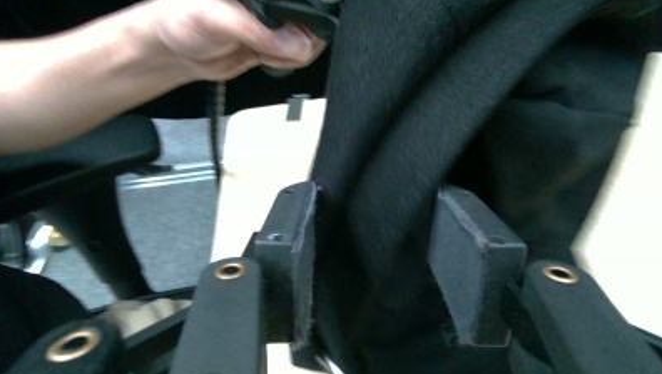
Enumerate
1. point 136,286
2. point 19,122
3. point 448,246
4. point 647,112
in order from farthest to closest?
point 136,286
point 647,112
point 19,122
point 448,246

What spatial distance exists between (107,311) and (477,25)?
48.5cm

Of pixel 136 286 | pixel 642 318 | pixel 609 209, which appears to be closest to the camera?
pixel 642 318

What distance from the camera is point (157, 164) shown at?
4.168 feet

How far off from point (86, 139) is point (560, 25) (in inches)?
16.96

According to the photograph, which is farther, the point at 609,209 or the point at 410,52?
the point at 609,209

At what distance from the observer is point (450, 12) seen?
0.254ft

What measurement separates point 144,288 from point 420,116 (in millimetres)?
607

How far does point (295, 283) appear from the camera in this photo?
0.225 ft

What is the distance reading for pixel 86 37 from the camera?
251 millimetres

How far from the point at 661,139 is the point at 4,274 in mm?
645

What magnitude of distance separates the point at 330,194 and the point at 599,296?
6.0 cm

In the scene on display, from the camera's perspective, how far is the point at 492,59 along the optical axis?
0.254ft

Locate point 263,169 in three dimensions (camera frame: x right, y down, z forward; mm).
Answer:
(-75, -20, 408)

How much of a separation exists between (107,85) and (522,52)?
0.282 metres

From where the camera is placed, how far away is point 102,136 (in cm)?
38.6

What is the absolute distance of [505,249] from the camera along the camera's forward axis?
2.56 inches

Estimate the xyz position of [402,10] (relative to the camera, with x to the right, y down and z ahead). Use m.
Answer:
(0.017, -0.041, 0.083)

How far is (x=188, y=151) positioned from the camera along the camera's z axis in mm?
1297

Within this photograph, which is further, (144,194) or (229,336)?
(144,194)

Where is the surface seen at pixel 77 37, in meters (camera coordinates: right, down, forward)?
(-0.178, -0.105, 0.255)

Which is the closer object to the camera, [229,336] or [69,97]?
[229,336]

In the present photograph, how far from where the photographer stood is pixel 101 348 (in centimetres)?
5.1
